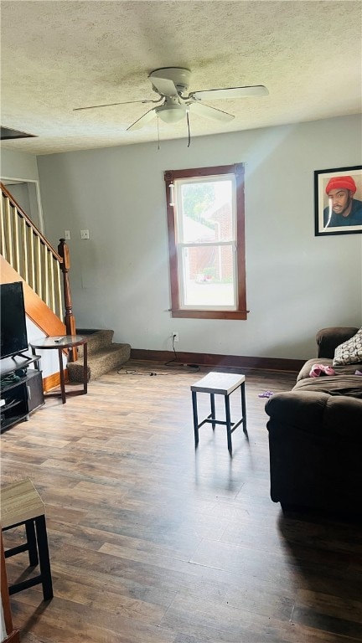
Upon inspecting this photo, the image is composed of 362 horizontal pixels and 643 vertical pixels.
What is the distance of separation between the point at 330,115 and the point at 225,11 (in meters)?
2.65

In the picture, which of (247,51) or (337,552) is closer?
(337,552)

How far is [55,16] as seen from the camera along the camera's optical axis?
7.34ft

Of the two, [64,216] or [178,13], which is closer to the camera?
[178,13]

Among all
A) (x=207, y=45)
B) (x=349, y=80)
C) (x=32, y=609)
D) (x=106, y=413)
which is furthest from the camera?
(x=106, y=413)

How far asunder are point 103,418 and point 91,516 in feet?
5.01

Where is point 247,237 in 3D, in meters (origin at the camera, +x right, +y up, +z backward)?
(0.75, 0.95, -5.29)

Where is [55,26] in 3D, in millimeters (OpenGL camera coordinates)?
(-624, 1472, -2342)

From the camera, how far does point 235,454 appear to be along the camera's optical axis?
11.0 ft

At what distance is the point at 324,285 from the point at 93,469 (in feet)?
10.2

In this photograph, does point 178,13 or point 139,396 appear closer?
point 178,13

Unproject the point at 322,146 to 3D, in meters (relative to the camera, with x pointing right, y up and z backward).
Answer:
(1.44, 1.79, -4.78)

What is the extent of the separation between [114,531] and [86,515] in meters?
0.24

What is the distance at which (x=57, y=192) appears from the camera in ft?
20.2

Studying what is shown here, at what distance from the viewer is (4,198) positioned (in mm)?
4512

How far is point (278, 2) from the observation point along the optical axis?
87.2 inches

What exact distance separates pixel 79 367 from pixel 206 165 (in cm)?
270

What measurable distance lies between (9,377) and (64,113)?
2.33m

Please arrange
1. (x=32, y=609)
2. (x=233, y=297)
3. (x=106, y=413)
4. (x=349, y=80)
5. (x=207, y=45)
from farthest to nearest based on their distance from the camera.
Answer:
(x=233, y=297) → (x=106, y=413) → (x=349, y=80) → (x=207, y=45) → (x=32, y=609)

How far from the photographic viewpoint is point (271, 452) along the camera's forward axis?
260 cm

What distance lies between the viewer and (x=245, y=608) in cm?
196

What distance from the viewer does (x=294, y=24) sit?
247cm

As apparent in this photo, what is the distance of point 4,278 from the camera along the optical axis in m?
4.32
